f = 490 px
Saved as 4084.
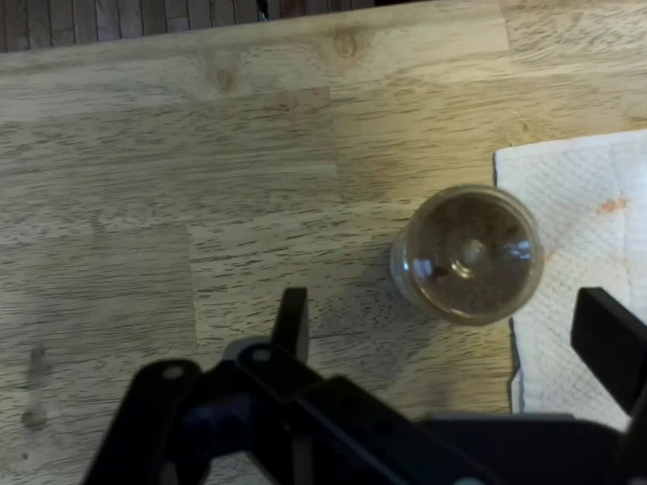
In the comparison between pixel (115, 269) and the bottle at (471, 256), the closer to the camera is the bottle at (471, 256).
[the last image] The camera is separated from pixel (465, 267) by 6.0in.
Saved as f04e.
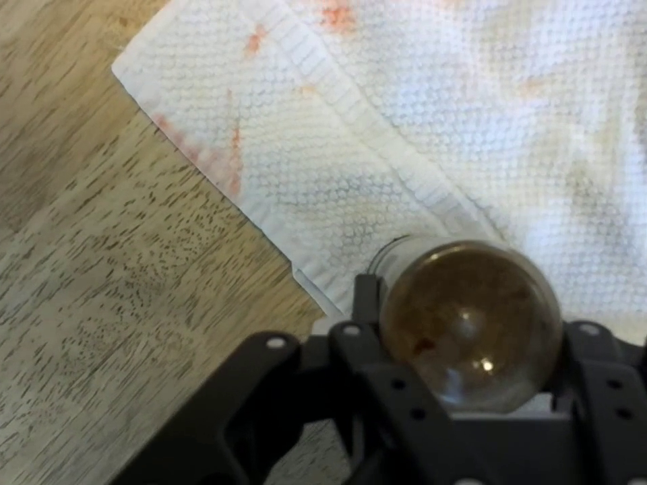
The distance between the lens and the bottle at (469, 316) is 5.3in.
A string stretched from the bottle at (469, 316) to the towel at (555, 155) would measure 4.7in.
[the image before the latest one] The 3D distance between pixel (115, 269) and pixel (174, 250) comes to 1.3in.
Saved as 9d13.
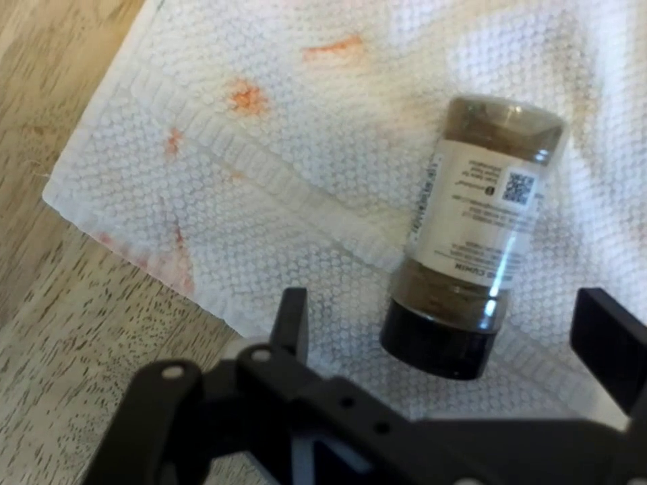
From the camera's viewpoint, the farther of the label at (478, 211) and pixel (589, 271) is pixel (589, 271).
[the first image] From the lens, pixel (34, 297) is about 10.7in away.
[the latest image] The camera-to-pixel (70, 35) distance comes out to 8.4in.
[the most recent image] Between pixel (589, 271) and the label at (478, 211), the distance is 3.0in.
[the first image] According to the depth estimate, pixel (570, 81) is 10.1in from the camera.
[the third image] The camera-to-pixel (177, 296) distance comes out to 9.1in.
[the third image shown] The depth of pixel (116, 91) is 8.4in.
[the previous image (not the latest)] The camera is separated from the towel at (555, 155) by 8.5in.
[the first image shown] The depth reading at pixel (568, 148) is 9.9in.
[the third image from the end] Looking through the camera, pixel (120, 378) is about 10.4in away.
